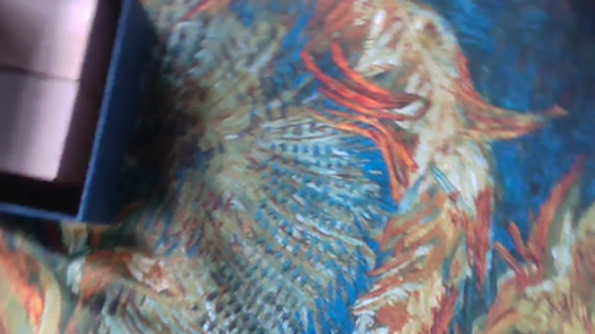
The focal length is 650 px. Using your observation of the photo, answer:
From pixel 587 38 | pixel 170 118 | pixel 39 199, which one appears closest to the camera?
pixel 39 199

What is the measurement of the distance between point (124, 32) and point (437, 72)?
0.210 meters

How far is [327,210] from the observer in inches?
17.10

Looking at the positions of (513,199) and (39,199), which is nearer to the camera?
(39,199)

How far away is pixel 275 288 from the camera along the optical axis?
0.427m

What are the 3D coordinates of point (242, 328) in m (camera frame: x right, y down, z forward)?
(-0.036, 0.105, 0.420)

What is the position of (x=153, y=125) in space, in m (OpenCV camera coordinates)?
(-0.096, -0.027, 0.433)

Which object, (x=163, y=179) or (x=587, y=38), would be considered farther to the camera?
(x=587, y=38)

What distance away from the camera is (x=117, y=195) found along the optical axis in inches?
16.67

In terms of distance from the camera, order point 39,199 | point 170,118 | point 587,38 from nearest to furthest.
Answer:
point 39,199, point 170,118, point 587,38

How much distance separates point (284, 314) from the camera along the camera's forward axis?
42.5 cm

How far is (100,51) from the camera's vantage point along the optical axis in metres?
0.390

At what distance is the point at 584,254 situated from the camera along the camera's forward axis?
0.444m

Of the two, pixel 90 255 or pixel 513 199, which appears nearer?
pixel 90 255

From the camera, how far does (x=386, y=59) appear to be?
1.472 feet

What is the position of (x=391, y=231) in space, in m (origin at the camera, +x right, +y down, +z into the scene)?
(0.063, 0.043, 0.436)

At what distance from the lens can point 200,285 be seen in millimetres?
420

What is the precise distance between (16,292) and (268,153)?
0.614ft

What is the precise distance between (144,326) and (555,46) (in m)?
0.336

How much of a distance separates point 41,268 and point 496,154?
311mm

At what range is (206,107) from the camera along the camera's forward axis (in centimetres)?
43.6

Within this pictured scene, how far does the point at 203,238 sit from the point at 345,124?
122 mm

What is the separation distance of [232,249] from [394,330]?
4.67 inches
